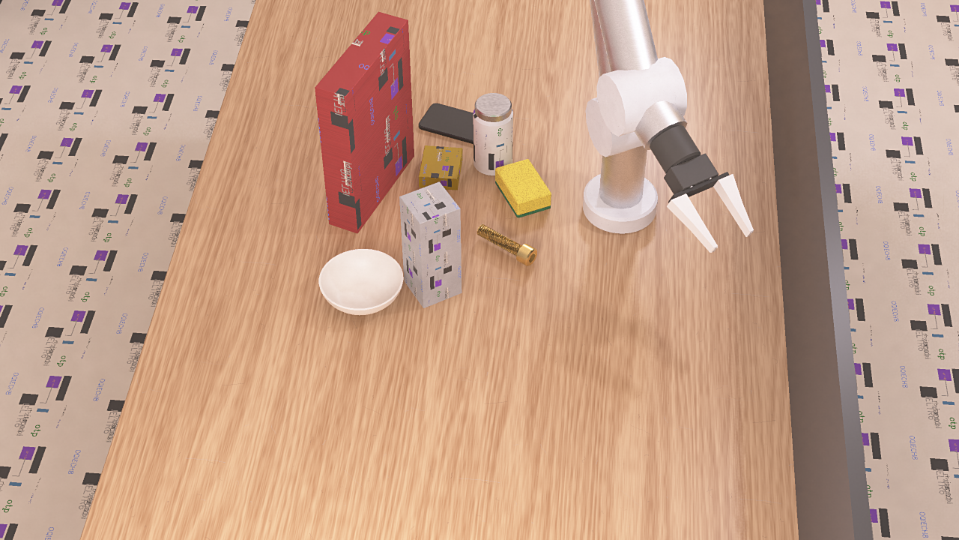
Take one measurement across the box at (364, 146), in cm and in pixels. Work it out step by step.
Real size ≈ 30.8 cm
Edges: (360, 33), (368, 217)
Size in pixels = √((368 - 360)² + (217 - 33)²) = 184 px
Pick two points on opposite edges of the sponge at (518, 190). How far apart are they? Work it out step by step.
Real size ≈ 7.0 cm
Edges: (506, 199), (540, 177)
Size in pixels = √((540 - 506)² + (199 - 177)²) = 40 px
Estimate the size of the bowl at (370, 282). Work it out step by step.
Real size ≈ 12.9 cm
Edges: (319, 282), (402, 282)
Size in pixels = 402 - 319 = 83 px
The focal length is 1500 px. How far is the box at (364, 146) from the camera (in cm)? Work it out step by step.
Distance from the camera = focal length · real size / size in pixels = 1500 · 30.8 / 184 = 251.1 cm
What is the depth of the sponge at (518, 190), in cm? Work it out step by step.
Distance from the camera = focal length · real size / size in pixels = 1500 · 7.0 / 40 = 262.5 cm
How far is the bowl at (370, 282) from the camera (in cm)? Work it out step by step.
Distance from the camera = focal length · real size / size in pixels = 1500 · 12.9 / 83 = 233.1 cm
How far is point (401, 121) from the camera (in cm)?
246.3
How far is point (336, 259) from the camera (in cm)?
234.4
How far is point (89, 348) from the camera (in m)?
3.272
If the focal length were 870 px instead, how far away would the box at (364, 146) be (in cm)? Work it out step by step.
Distance from the camera = focal length · real size / size in pixels = 870 · 30.8 / 184 = 145.6 cm
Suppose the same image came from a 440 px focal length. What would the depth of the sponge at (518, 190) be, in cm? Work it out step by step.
Distance from the camera = focal length · real size / size in pixels = 440 · 7.0 / 40 = 77.0 cm
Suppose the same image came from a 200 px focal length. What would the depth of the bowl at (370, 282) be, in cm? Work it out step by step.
Distance from the camera = focal length · real size / size in pixels = 200 · 12.9 / 83 = 31.1 cm
